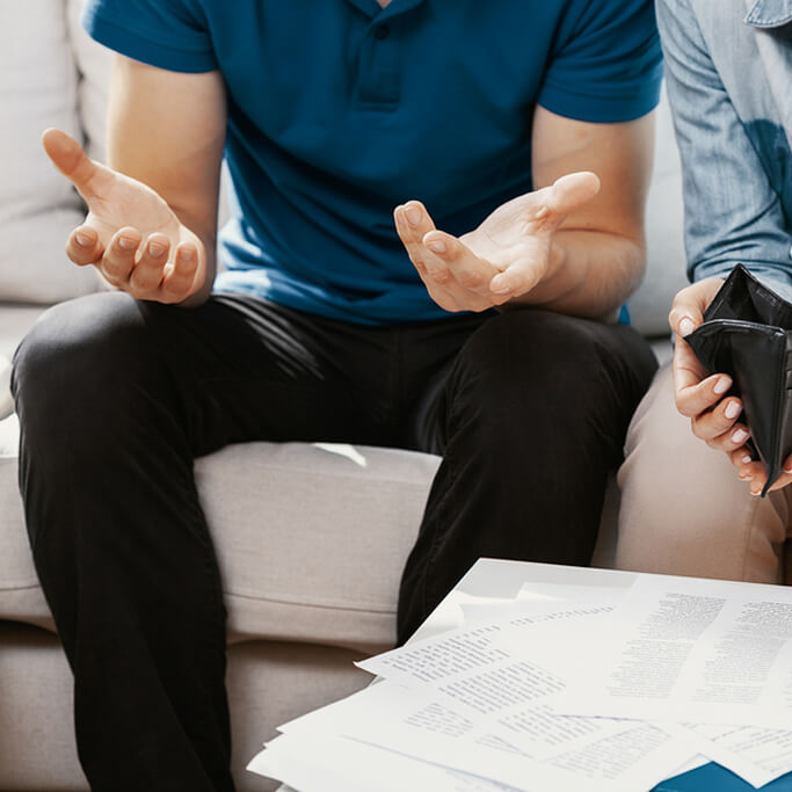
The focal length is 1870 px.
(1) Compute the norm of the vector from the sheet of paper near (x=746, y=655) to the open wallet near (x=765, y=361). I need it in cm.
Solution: 18.2 cm
